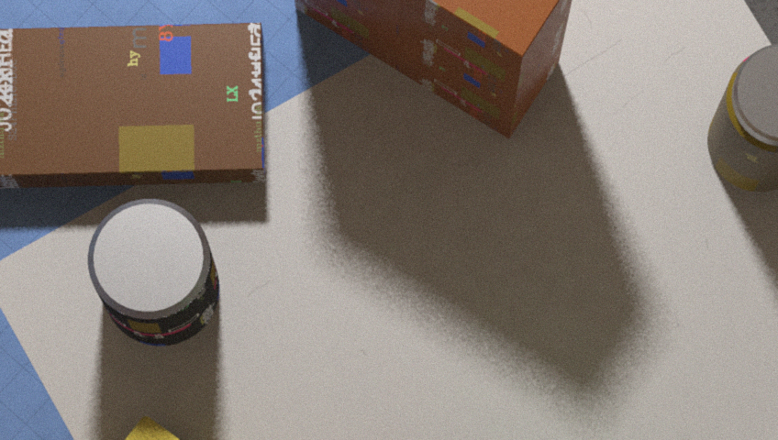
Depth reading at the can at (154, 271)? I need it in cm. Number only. 182
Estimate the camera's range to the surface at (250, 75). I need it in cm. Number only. 192
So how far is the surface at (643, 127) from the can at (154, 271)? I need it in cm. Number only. 34
